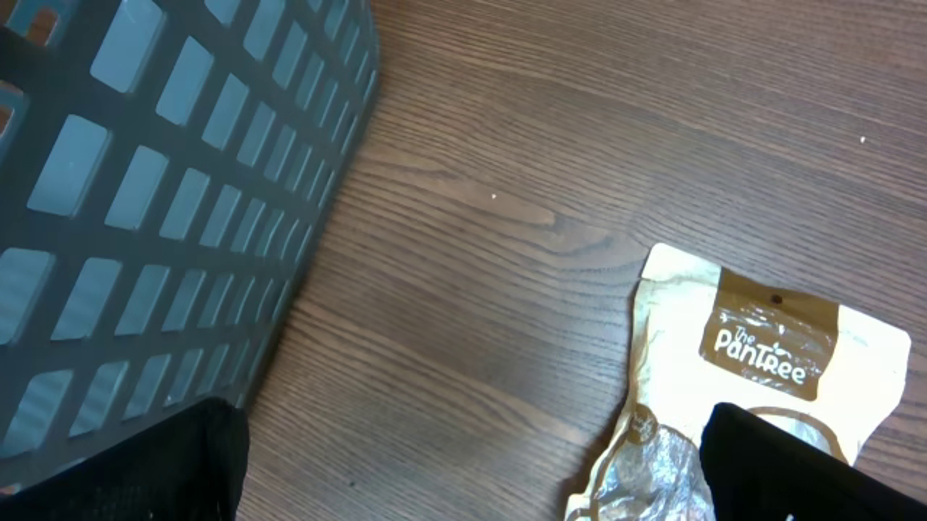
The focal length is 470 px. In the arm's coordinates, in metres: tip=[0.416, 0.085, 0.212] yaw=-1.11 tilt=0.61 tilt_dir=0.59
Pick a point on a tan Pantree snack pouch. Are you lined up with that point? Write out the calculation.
Tan Pantree snack pouch: at (748, 345)
Where the gripper would land if lowered vertically: (494, 361)
Offset right in the picture ≈ 0.150 m
Offset up in the picture ≈ 0.012 m
Picture right, in the arm's axes = (cos(yaw), sin(yaw)) = (cos(-1.11), sin(-1.11)) = (0.445, -0.896)
Picture up, in the arm's axes = (-sin(yaw), cos(yaw)) = (0.896, 0.445)
Move = offset right × picture right + offset up × picture up = 0.150 × (0.445, -0.896) + 0.012 × (0.896, 0.445) = (0.078, -0.129) m
Goal = tip + move = (0.416, 0.085) + (0.078, -0.129) = (0.494, -0.044) m
Length of the move = √(0.078² + (-0.129)²) = 0.151 m
Lined up (within 0.02 m)? 0.151 ≥ 0.02, so no
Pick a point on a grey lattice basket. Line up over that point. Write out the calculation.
Grey lattice basket: at (184, 103)
Where the gripper would land if lowered vertically: (494, 361)
Offset right in the picture ≈ -0.093 m
Offset up in the picture ≈ 0.091 m
Picture right, in the arm's axes = (cos(yaw), sin(yaw)) = (cos(-1.11), sin(-1.11)) = (0.445, -0.896)
Picture up, in the arm's axes = (-sin(yaw), cos(yaw)) = (0.896, 0.445)
Move = offset right × picture right + offset up × picture up = -0.093 × (0.445, -0.896) + 0.091 × (0.896, 0.445) = (0.040, 0.124) m
Goal = tip + move = (0.416, 0.085) + (0.040, 0.124) = (0.456, 0.209) m
Length of the move = √(0.040² + 0.124²) = 0.130 m
Lined up to begin with (within 0.02 m)? 0.130 ≥ 0.02, so no
